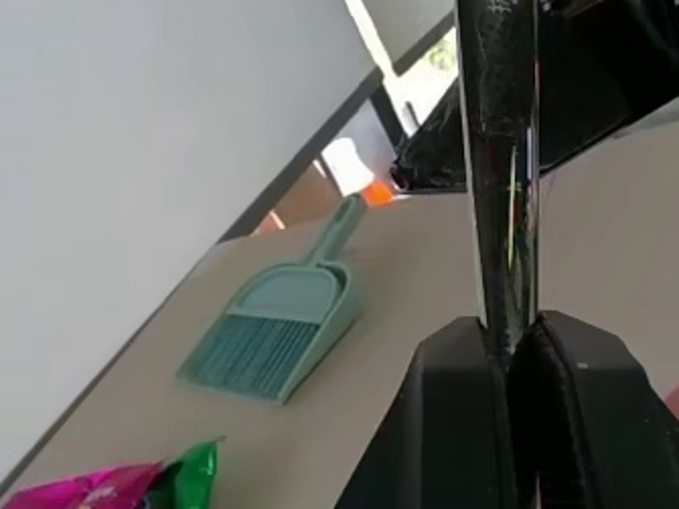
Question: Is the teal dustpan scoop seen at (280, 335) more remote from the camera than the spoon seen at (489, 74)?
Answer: yep

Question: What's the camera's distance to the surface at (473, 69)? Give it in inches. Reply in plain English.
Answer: Roughly 3.5 inches from the viewpoint.

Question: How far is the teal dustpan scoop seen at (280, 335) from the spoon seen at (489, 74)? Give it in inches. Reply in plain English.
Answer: Around 20.4 inches, point to point.

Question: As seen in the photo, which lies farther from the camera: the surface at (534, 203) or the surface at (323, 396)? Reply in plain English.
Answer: The surface at (323, 396).

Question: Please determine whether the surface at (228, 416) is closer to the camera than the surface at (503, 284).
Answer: nope

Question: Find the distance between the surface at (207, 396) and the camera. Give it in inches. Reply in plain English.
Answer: Somewhere near 24.1 inches.

